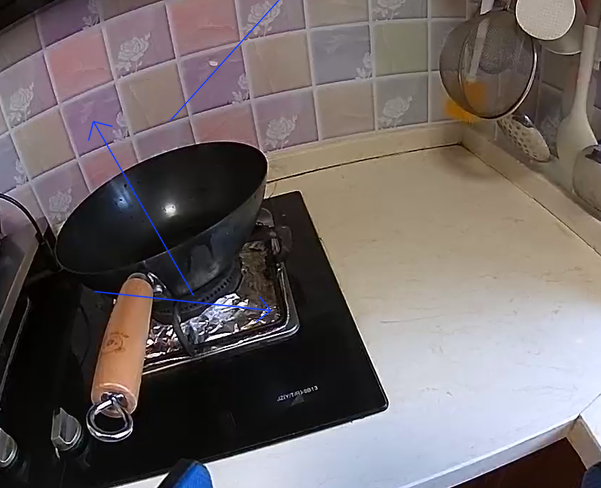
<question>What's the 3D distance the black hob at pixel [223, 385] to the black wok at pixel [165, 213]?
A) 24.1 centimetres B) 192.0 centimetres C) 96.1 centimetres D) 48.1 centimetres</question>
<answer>A</answer>
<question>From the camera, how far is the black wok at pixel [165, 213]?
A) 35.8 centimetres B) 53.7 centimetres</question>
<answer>B</answer>
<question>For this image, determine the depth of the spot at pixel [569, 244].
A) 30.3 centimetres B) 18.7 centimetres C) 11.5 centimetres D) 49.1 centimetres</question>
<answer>D</answer>
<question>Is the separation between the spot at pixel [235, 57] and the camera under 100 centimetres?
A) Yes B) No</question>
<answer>A</answer>
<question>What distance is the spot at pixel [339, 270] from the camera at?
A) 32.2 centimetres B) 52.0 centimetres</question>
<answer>B</answer>
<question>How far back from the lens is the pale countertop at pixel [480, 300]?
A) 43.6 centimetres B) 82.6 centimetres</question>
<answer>A</answer>
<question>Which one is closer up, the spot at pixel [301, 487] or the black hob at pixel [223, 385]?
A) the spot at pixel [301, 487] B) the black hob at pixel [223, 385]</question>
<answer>A</answer>
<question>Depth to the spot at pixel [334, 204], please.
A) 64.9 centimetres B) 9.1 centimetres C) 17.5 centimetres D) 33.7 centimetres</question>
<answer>A</answer>
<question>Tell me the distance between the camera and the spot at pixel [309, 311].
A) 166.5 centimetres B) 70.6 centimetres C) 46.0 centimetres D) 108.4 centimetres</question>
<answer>C</answer>
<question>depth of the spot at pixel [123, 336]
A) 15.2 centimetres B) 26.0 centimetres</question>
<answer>B</answer>
